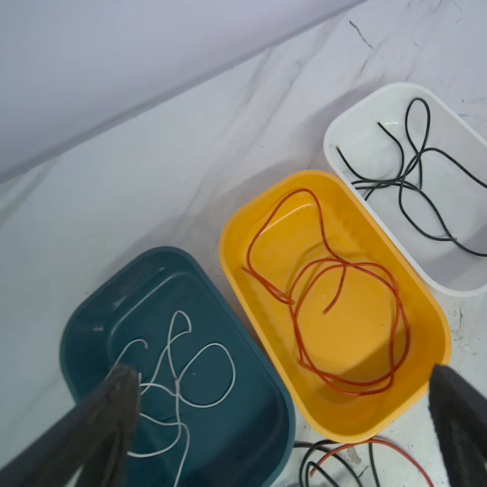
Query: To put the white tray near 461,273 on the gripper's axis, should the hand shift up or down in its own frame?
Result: Down.
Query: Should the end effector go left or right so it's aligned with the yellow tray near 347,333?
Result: Right.
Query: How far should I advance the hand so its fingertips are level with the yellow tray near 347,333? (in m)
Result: 0.196 meters.
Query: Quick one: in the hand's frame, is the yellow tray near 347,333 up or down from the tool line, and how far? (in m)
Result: Down by 0.190 meters.
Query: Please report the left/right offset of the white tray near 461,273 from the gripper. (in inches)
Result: Right by 8.5 inches.
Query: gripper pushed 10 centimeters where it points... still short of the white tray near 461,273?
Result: Yes.
